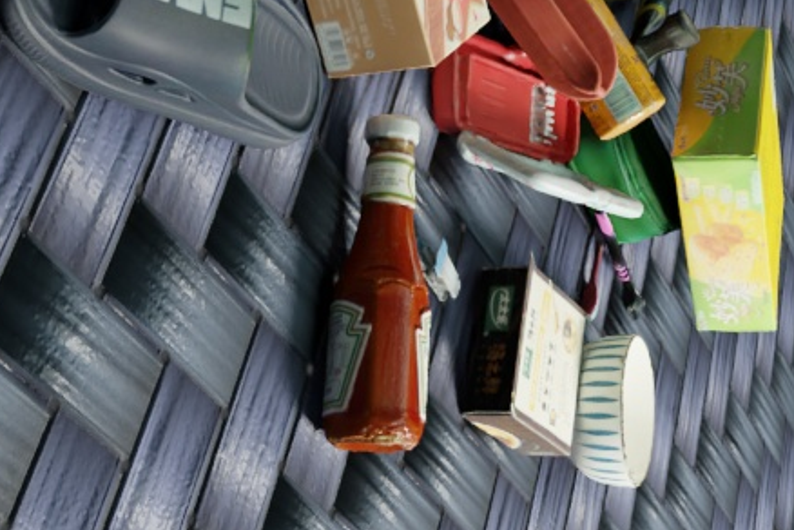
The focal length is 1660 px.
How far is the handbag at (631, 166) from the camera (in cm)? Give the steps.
Edge pixels: (648, 118), (648, 239)
Actual span ≈ 10.1 cm
Apparent span = 239 − 118 = 121 px
Depth = focal length × actual span / apparent span = 1660 × 10.1 / 121 = 138.6 cm
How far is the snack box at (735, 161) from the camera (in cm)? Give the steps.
Edge pixels: (716, 26), (739, 331)
Actual span ≈ 25.2 cm
Apparent span = √((739 − 716)² + (331 − 26)²) = 306 px
Depth = focal length × actual span / apparent span = 1660 × 25.2 / 306 = 136.7 cm
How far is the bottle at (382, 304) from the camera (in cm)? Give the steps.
Edge pixels: (393, 114), (370, 453)
Actual span ≈ 20.8 cm
Apparent span = √((393 − 370)² + (453 − 114)²) = 340 px
Depth = focal length × actual span / apparent span = 1660 × 20.8 / 340 = 101.6 cm
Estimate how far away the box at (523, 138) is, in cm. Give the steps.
Edge pixels: (457, 49), (639, 217)
Actual span ≈ 18.2 cm
Apparent span = √((639 − 457)² + (217 − 49)²) = 248 px
Depth = focal length × actual span / apparent span = 1660 × 18.2 / 248 = 121.8 cm
